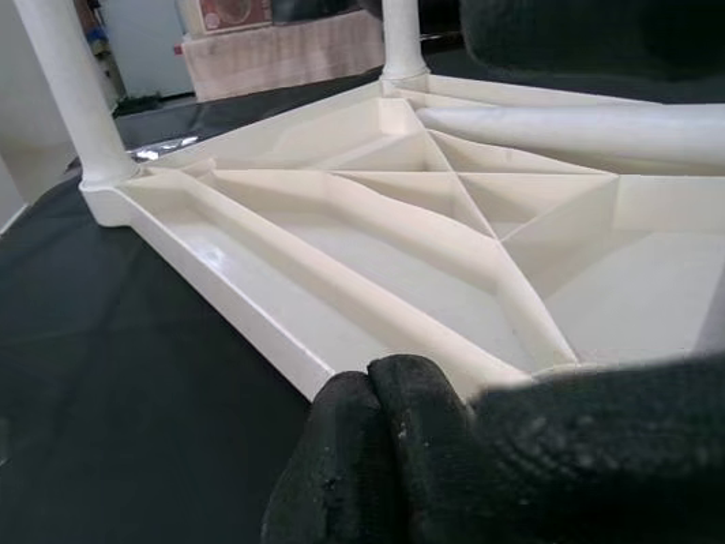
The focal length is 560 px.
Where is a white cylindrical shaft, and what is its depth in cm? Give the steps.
Position in the image: (52, 23)
Endpoints: (55, 95), (97, 79)
Apparent size = sqrt((97 - 55)^2 + (95 - 79)^2) = 45 px
Actual size ≈ 3.4 cm
Distance from the camera = focal length * actual size / apparent size = 560 * 3.4 / 45 = 42.3 cm
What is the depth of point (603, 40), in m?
0.069
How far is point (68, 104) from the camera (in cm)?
42.9
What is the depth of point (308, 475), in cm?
6.7
